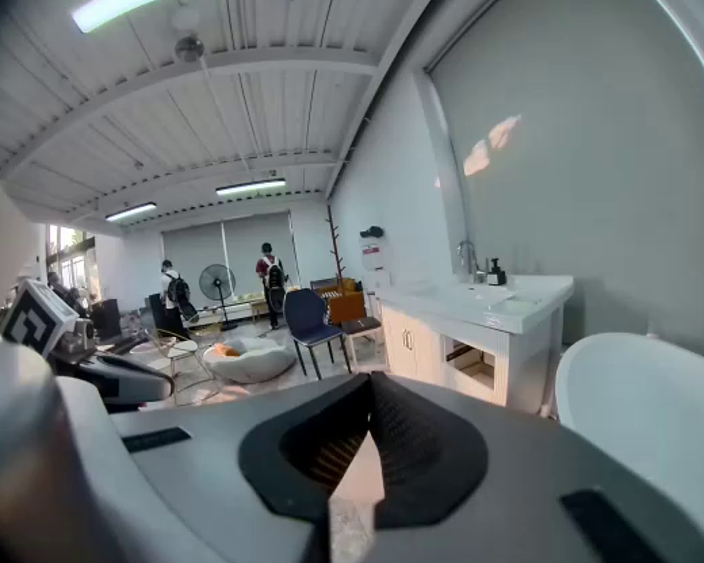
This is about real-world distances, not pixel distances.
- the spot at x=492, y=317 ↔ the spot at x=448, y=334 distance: 0.26 metres.
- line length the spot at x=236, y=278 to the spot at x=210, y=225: 1.33 metres.
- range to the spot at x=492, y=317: 0.55 metres.
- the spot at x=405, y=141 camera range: 1.57 metres.
